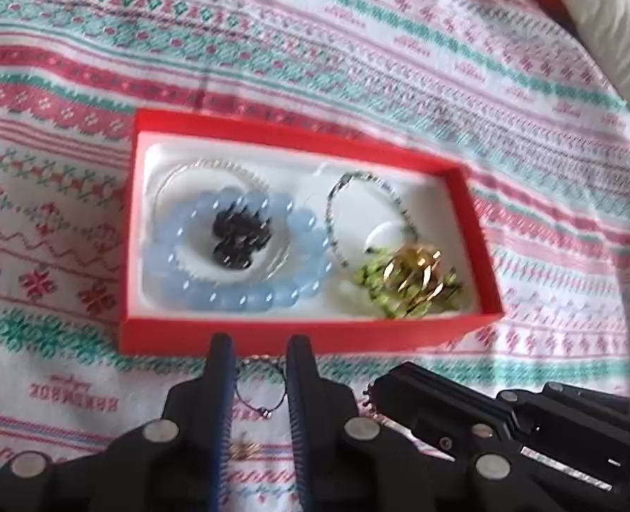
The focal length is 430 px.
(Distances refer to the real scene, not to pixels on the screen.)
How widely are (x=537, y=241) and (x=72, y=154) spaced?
33.8cm

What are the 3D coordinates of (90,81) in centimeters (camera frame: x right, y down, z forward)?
(-12.2, -9.7, 20.1)

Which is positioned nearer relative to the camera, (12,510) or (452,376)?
(12,510)

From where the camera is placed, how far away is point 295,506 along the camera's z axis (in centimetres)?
17.8

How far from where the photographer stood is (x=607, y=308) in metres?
0.345

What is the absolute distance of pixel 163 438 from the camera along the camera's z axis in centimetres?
7.5

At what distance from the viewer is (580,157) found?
408mm

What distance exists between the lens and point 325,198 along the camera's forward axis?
20.2 cm

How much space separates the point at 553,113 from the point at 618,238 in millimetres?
156

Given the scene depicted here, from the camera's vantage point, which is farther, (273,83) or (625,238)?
(625,238)

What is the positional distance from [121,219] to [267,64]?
0.133 metres

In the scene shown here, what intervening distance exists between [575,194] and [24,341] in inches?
18.60

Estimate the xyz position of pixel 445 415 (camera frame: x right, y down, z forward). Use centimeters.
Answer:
(4.6, 5.4, 13.7)

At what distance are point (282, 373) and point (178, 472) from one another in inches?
4.83

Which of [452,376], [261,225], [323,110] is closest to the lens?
[261,225]

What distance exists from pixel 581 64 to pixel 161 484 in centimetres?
54.4

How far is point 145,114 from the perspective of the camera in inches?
6.29

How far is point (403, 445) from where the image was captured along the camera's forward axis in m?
0.074

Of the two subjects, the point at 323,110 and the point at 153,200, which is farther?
the point at 323,110

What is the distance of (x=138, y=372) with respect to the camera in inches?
6.50

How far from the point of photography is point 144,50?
219 millimetres

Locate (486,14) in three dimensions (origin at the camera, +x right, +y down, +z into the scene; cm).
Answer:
(20.2, -26.5, 40.4)

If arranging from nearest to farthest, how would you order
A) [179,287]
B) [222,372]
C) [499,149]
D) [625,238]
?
[222,372], [179,287], [499,149], [625,238]
